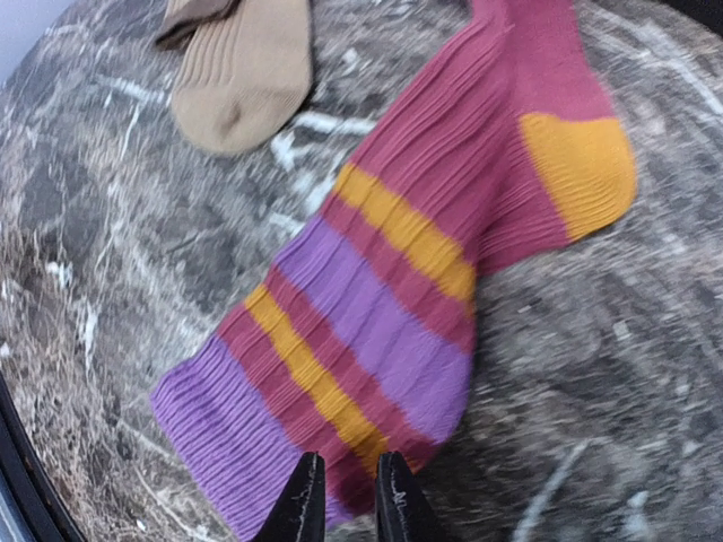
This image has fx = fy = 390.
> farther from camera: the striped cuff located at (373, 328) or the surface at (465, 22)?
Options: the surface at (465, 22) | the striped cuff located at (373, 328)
the surface at (465, 22)
